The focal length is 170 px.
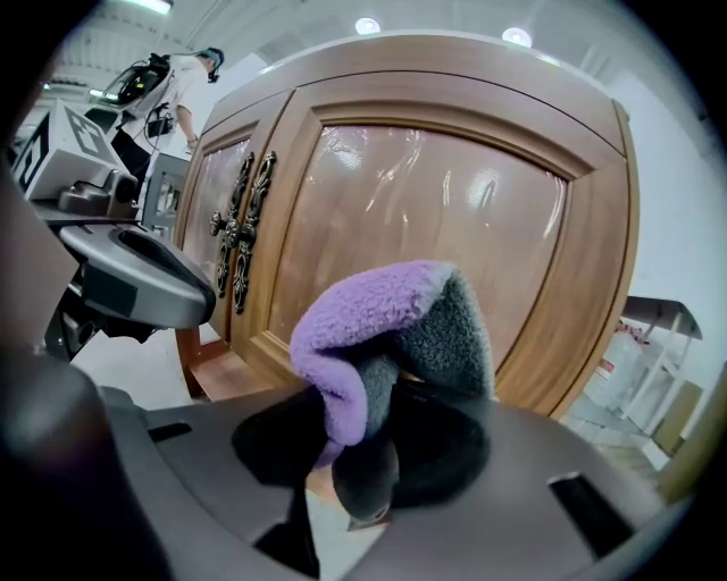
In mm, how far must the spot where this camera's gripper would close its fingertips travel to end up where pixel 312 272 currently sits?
74

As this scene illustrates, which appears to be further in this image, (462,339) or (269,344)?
(269,344)

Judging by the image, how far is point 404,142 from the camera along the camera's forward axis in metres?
0.082

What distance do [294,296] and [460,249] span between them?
0.114 meters

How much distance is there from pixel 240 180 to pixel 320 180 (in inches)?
3.48

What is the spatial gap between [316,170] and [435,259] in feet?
0.334

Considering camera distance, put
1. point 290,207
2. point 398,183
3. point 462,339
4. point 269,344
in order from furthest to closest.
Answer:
point 269,344
point 290,207
point 398,183
point 462,339

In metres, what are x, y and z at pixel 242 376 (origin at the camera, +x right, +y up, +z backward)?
(-0.325, -0.222, -0.382)

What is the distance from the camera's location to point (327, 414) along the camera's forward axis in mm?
69

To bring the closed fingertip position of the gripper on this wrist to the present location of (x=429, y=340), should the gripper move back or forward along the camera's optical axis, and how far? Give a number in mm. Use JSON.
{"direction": "back", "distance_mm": 31}

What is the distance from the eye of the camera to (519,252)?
0.228 ft

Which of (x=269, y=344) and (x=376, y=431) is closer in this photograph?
(x=376, y=431)

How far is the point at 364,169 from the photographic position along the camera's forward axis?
9.3 centimetres

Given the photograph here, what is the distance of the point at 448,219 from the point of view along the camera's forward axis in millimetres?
81

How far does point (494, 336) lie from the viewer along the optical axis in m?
0.079

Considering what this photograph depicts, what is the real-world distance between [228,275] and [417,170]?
0.181 meters

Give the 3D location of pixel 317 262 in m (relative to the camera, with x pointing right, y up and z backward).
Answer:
(-0.031, 0.021, -0.113)

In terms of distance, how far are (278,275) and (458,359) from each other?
0.436 feet

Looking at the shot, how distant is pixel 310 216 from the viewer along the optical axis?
111 millimetres

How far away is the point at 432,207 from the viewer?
83 millimetres

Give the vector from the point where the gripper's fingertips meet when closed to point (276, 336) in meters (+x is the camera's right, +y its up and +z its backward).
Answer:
(-0.068, 0.016, -0.031)

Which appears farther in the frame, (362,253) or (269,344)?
(269,344)

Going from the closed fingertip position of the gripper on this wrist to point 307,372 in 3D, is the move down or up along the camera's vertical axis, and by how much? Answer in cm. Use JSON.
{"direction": "up", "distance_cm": 2.1}

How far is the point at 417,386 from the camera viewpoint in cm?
7.6

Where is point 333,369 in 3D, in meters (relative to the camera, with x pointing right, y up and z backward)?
(-0.012, -0.031, -0.066)

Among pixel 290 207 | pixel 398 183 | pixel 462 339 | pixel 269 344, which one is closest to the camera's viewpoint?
pixel 462 339

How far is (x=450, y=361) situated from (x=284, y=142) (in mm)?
189
